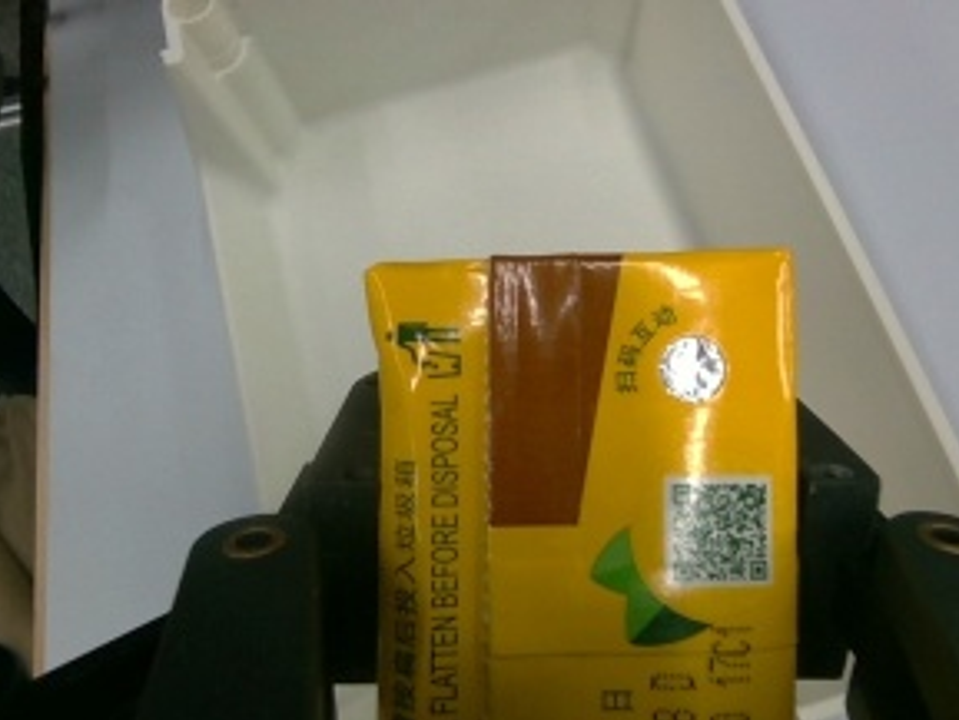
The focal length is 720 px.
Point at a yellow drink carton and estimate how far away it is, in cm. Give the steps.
Position in the image: (585, 499)
Edges: (379, 532), (794, 521)
Span in pixels = √((794 − 379)² + (532 − 521)²) = 415 px
Real span ≈ 4.4 cm
Distance from the camera = focal length × real span / span in pixels = 720 × 4.4 / 415 = 7.6 cm
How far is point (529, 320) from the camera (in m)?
0.076
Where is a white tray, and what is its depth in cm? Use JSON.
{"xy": [277, 313], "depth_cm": 29.8}
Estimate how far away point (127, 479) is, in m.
0.290
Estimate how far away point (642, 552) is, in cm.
7.6
